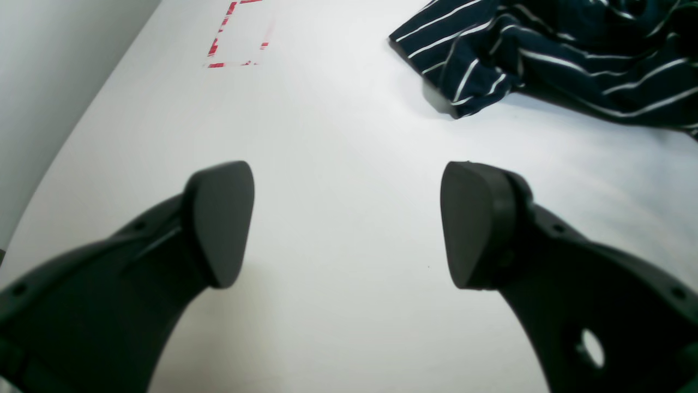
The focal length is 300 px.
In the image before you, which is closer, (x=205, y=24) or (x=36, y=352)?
(x=36, y=352)

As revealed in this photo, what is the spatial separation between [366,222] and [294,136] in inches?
4.93

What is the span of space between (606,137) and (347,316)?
239mm

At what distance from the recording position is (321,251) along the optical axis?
0.231 metres

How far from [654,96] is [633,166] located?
0.061 metres

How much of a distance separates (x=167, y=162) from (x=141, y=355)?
1.002 ft

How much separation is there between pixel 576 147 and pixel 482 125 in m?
0.072

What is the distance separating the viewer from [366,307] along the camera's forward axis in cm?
20.3

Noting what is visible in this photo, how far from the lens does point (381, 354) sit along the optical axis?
0.187m

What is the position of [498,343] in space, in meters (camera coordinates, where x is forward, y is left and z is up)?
(0.176, -0.086, -0.086)

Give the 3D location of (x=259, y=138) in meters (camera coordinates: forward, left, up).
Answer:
(0.308, 0.099, 0.064)

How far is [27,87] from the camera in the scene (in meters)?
0.450

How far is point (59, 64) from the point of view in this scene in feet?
1.558

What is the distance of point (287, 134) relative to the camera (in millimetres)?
303

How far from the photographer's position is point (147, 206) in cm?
28.9

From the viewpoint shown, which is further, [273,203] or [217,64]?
[217,64]

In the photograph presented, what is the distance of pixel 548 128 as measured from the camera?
24.3cm

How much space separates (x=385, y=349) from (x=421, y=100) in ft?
0.722

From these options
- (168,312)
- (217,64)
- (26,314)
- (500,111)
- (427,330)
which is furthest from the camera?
(217,64)

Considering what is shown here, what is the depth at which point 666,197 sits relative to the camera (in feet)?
0.646

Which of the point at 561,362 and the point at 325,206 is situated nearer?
the point at 561,362

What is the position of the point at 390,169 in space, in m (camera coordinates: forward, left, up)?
(0.255, -0.030, 0.026)

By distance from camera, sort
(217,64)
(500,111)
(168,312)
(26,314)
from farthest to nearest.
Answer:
(217,64), (500,111), (168,312), (26,314)
